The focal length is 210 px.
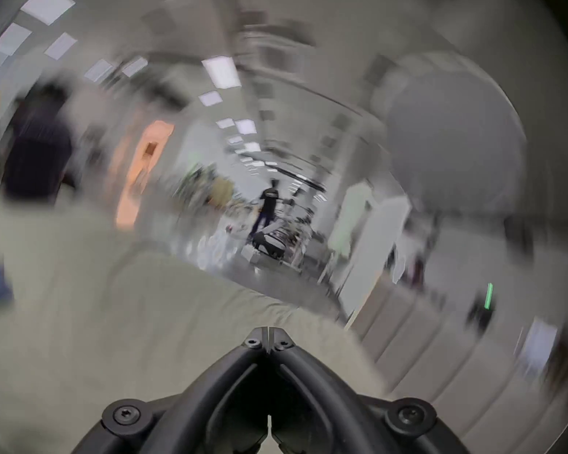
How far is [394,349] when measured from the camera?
2.070 feet

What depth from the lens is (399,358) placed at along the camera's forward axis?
574mm

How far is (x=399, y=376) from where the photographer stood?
1.690 ft

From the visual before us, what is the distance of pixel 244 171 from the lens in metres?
4.99

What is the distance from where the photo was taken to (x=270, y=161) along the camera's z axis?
492.4 cm
